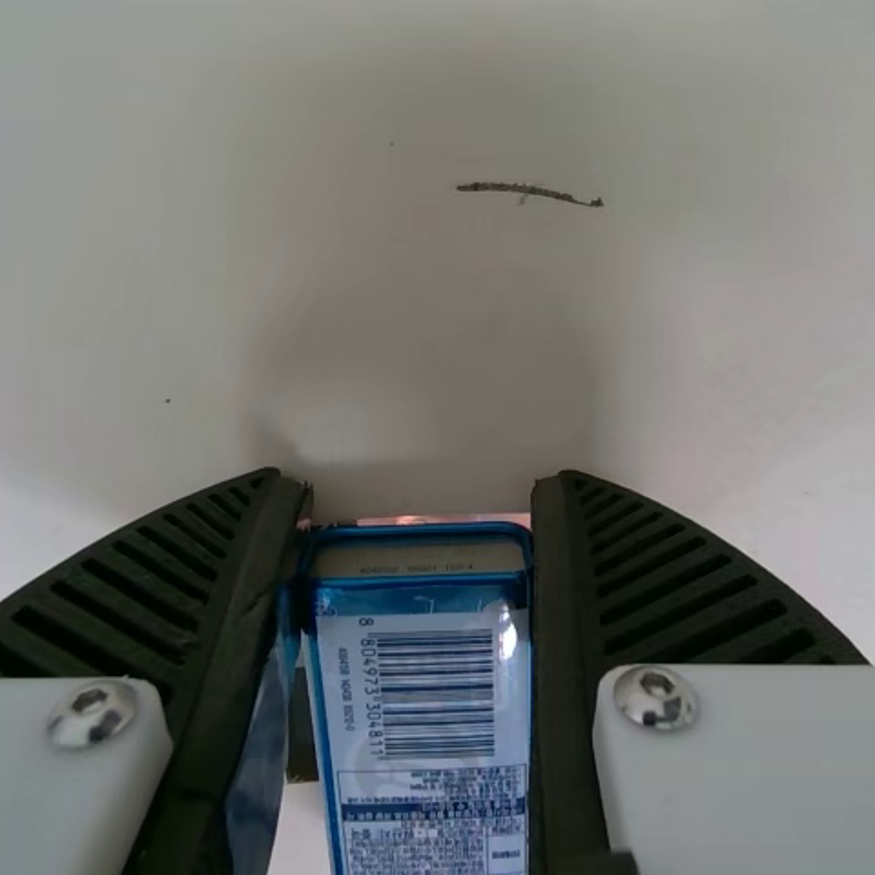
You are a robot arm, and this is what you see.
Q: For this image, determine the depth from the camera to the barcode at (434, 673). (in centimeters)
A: 11.4 centimeters or so.
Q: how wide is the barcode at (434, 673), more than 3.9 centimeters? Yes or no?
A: No.
